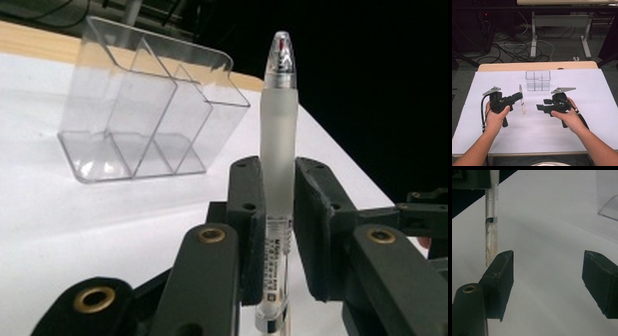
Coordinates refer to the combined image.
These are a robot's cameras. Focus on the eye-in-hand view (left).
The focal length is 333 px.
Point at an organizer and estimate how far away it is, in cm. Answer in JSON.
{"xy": [145, 115], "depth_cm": 23.2}
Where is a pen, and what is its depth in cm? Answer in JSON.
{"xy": [279, 129], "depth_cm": 9.8}
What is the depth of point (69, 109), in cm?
25.0
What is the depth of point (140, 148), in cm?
25.6
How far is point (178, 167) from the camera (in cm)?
30.1
